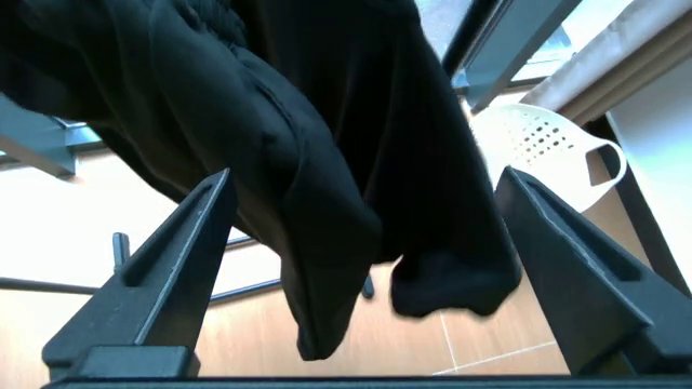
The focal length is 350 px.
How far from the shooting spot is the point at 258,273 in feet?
3.800

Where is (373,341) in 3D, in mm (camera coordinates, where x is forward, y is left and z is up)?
(1120, -99, -473)

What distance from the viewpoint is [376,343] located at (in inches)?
44.09

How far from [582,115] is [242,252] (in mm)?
1234

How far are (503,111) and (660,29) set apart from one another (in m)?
0.393

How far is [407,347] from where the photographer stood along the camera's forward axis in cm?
112.1

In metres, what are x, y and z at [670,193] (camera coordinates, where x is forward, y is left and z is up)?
(1.077, -1.024, 0.003)

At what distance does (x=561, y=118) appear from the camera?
1.017 meters

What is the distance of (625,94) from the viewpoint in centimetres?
102.9

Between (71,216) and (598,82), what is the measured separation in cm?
173.3

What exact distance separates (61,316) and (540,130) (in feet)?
5.287

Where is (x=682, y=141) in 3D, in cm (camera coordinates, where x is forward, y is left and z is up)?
(101.4, -99.8, 15.9)

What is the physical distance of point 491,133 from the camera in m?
1.165

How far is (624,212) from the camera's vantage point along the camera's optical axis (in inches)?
51.65

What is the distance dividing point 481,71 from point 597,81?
13.28 inches

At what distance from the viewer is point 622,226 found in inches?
50.99

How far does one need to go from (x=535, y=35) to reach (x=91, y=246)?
4.931ft

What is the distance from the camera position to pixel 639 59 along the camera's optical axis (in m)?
0.883
